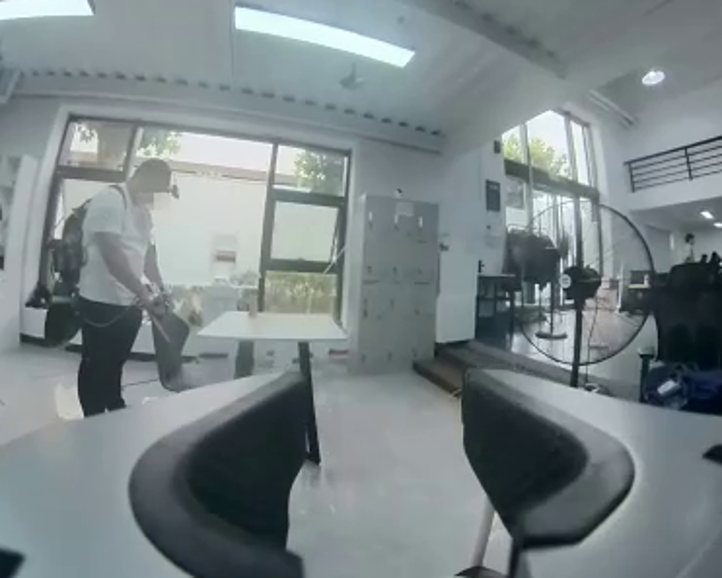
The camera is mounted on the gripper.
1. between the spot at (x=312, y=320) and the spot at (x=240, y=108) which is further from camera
The spot at (x=240, y=108).
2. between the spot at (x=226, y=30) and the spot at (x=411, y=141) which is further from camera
The spot at (x=411, y=141).
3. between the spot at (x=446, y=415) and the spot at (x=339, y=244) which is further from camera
The spot at (x=339, y=244).
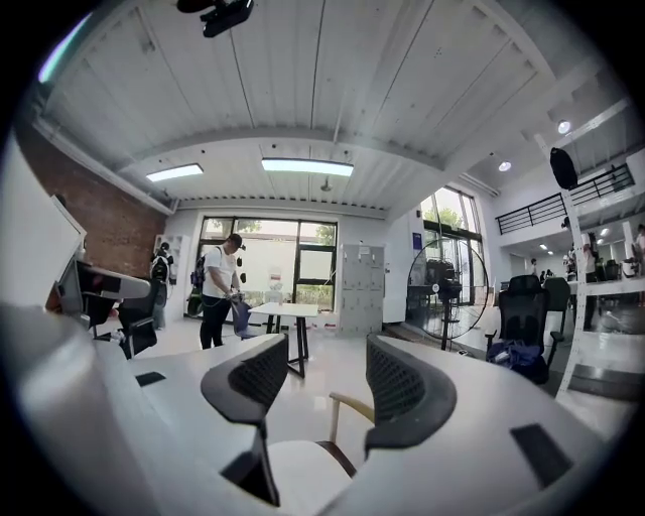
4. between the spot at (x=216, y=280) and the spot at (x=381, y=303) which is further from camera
The spot at (x=381, y=303).
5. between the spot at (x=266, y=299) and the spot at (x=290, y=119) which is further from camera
The spot at (x=266, y=299).
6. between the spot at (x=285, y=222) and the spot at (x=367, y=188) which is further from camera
The spot at (x=285, y=222).
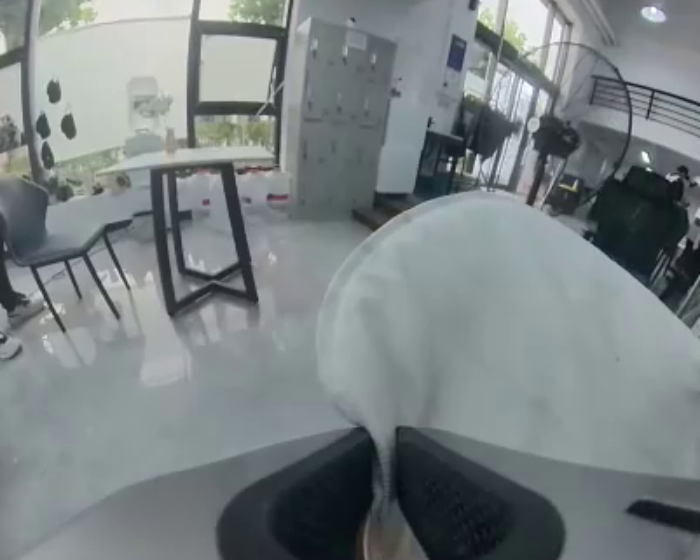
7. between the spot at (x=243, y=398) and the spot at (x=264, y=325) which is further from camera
The spot at (x=264, y=325).
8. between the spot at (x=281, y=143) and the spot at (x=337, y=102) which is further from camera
The spot at (x=281, y=143).
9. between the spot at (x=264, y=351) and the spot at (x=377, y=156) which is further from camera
The spot at (x=377, y=156).
